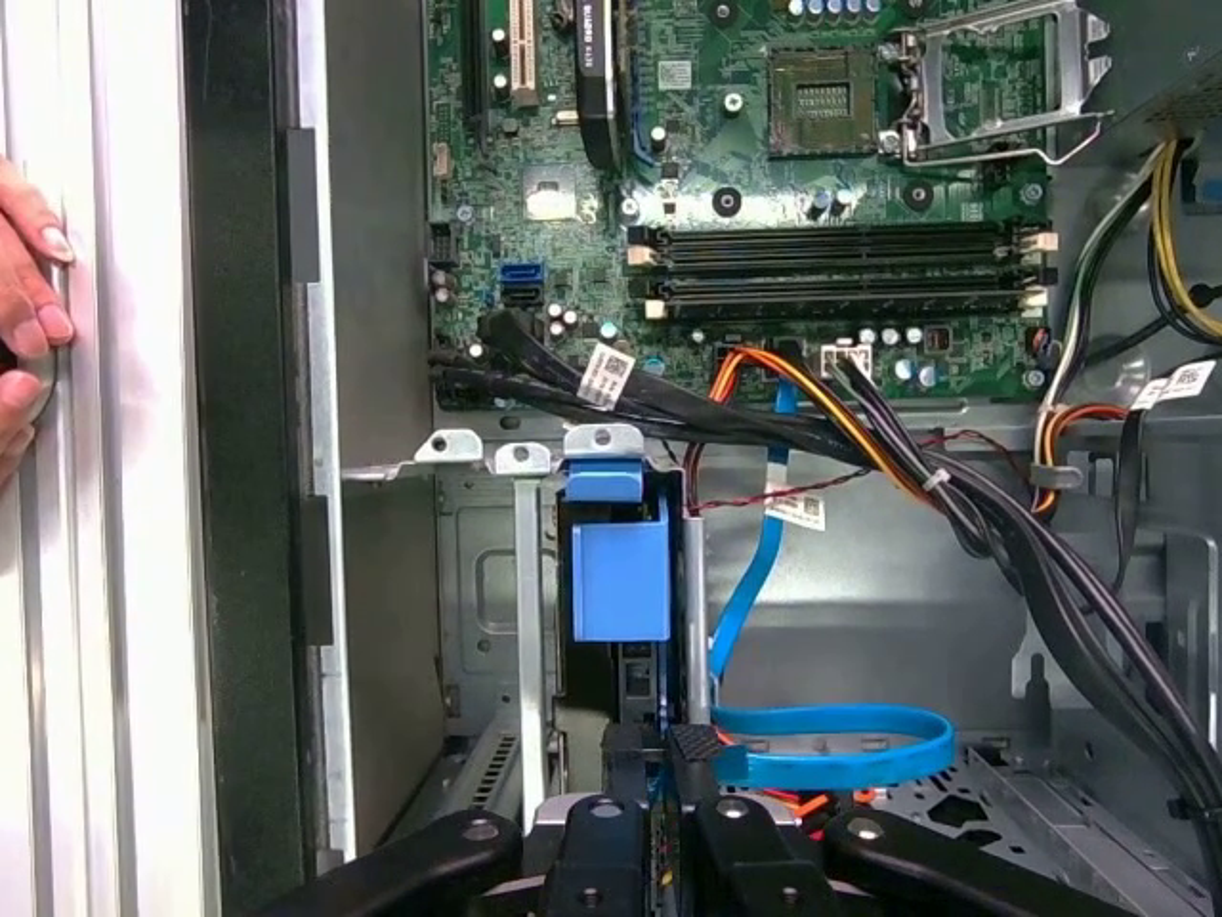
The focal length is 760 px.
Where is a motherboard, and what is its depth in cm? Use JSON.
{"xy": [673, 180], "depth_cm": 30.3}
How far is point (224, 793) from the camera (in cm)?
15.6
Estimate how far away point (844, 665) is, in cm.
32.3
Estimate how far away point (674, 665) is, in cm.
17.5
